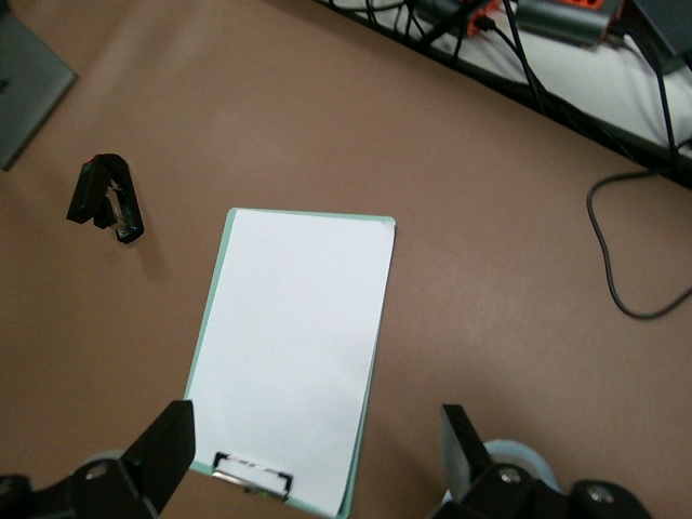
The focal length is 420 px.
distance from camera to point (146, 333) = 535 millimetres
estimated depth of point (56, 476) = 531 millimetres
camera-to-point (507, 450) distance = 360 millimetres
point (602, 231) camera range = 380 millimetres
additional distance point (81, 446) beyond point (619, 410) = 185 millimetres
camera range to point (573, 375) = 361 millimetres
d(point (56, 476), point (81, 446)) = 52 millimetres
